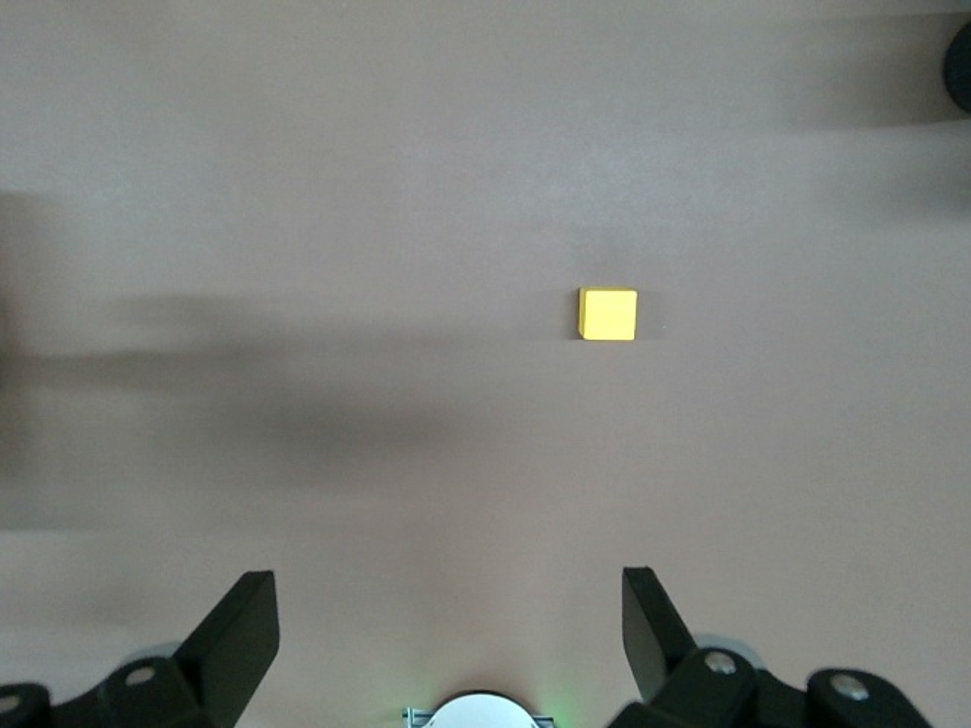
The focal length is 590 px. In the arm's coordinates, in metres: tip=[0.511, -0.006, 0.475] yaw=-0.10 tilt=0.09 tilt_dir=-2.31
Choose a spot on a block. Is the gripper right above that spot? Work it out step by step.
Block: pixel (607, 314)
Spot straight below the gripper: (498, 338)
Error right in the picture ≈ 0.109 m
Error up in the picture ≈ 0.029 m
Picture right, in the arm's axes = (cos(yaw), sin(yaw)) = (cos(-0.10), sin(-0.10)) = (0.995, -0.100)
Picture up, in the arm's axes = (-sin(yaw), cos(yaw)) = (0.100, 0.995)
Move = error right × picture right + error up × picture up = 0.109 × (0.995, -0.100) + 0.029 × (0.100, 0.995) = (0.111, 0.018) m
Goal = tip + move = (0.511, -0.006) + (0.111, 0.018) = (0.622, 0.012) m
Length of the move = √(0.111² + 0.018²) = 0.112 m
Lined up (within 0.02 m)? 0.112 ≥ 0.02, so no
